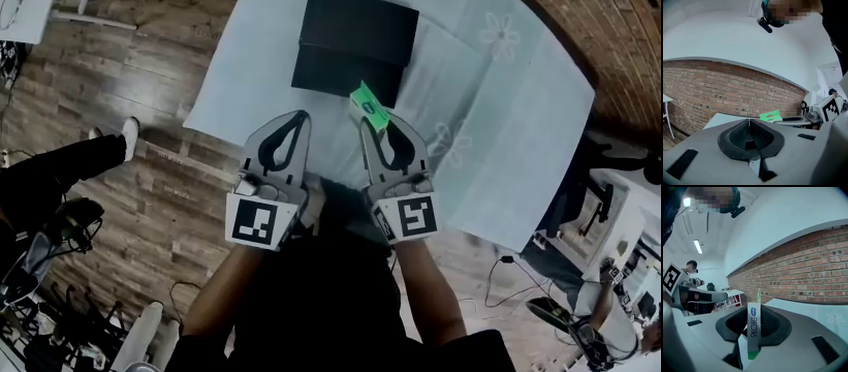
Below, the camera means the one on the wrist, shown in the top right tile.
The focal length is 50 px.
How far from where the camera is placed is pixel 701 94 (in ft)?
1.69

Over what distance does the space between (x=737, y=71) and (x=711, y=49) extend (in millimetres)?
438

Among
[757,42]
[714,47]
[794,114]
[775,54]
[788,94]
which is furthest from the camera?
[794,114]

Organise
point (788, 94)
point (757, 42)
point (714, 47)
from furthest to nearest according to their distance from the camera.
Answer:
1. point (788, 94)
2. point (757, 42)
3. point (714, 47)

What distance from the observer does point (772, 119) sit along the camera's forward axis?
0.503ft

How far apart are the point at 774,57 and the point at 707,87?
3.296ft

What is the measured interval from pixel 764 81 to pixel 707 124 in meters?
0.84

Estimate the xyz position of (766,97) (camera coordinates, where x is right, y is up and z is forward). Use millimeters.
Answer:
(161, -79, 819)

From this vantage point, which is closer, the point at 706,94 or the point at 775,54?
the point at 706,94

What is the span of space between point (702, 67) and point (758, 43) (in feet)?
2.79

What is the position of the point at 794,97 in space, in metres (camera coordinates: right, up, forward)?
(0.823, -0.110, 1.046)

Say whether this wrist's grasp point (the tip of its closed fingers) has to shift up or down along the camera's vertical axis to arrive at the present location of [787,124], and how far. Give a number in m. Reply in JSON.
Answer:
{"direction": "down", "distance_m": 0.027}

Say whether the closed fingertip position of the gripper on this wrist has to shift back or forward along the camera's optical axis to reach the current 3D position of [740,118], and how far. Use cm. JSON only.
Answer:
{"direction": "forward", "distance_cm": 50.1}

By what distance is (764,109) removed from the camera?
0.82 m

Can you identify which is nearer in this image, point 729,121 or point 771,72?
point 729,121

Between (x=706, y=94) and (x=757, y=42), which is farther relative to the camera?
(x=757, y=42)

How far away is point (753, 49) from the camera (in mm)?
594

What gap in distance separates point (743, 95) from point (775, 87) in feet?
1.69

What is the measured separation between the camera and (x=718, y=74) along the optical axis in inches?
23.22

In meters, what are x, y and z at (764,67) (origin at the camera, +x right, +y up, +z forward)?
(0.121, 0.320, 0.651)

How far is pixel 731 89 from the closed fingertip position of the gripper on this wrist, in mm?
629

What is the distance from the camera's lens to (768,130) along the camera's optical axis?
0.06 meters

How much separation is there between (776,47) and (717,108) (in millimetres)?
1279

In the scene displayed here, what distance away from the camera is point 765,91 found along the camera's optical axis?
2.667 feet

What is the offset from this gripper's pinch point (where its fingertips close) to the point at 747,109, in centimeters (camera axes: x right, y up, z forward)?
(-10.9, -18.1, 61.7)

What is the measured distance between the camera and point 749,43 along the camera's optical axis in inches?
22.49

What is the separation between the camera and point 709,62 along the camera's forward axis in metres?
0.54
